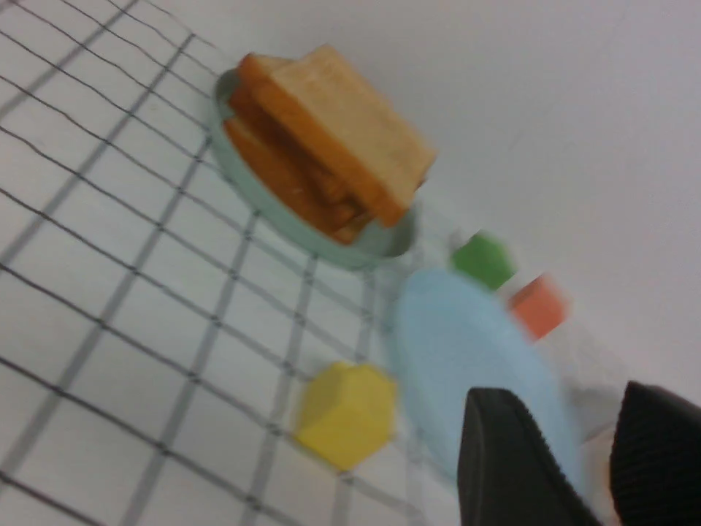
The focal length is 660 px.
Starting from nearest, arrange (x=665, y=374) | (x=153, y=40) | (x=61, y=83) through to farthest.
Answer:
(x=61, y=83), (x=153, y=40), (x=665, y=374)

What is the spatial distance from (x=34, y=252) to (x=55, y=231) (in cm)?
2.0

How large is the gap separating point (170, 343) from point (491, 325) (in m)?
0.294

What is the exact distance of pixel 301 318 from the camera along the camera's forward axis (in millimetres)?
386

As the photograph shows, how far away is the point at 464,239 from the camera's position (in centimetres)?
63.4

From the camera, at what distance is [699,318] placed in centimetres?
70.2

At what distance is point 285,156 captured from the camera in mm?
443

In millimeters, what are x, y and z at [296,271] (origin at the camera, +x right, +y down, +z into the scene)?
(-34, 5, 416)

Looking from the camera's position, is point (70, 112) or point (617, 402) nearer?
point (70, 112)

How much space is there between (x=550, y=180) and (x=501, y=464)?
0.562 meters

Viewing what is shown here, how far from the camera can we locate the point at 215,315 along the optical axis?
33.8 centimetres

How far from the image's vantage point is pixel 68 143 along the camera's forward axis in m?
0.363

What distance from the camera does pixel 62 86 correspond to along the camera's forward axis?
399 millimetres

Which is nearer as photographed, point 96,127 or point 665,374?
point 96,127

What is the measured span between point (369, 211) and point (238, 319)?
0.134 meters

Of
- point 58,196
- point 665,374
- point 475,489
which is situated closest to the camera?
point 475,489

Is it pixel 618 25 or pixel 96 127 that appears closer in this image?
pixel 96 127

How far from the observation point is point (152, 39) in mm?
521

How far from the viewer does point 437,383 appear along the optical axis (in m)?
0.426

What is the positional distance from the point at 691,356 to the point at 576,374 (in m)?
0.206

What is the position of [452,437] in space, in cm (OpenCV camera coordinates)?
(6.1, 10.4, 39.6)

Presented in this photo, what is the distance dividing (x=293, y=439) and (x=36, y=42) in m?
0.305

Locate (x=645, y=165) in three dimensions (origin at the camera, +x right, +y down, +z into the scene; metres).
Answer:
(0.264, -0.088, 0.612)
